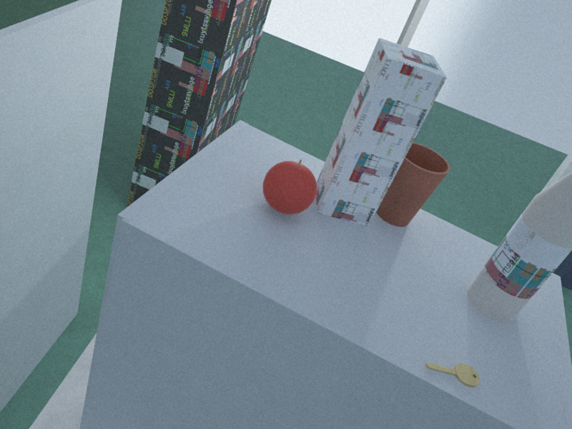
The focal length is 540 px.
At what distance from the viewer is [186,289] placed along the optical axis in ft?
1.815

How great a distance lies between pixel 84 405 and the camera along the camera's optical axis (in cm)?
73.2

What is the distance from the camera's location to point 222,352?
1.898 ft

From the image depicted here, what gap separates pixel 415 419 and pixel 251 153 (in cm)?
38.4

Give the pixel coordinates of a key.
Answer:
(460, 372)

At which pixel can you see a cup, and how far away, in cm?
(412, 185), 65.0 cm

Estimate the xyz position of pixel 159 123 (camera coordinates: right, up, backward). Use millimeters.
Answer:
(-555, 399, -2357)

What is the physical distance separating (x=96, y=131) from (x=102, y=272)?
0.890 metres

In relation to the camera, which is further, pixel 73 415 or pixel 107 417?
pixel 73 415

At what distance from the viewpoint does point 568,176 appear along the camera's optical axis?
530 millimetres

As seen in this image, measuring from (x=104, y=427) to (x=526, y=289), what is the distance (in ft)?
1.864

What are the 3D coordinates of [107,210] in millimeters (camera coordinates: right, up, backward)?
(-857, 19, -2590)

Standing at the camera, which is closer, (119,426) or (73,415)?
(119,426)

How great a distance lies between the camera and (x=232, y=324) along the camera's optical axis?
0.554m

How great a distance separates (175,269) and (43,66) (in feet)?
2.688

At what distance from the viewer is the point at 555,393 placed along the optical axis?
0.542m

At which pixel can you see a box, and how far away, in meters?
[377, 131], 0.593 meters

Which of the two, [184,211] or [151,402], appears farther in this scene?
[151,402]

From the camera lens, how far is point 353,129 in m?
0.597

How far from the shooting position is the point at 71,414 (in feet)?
2.833
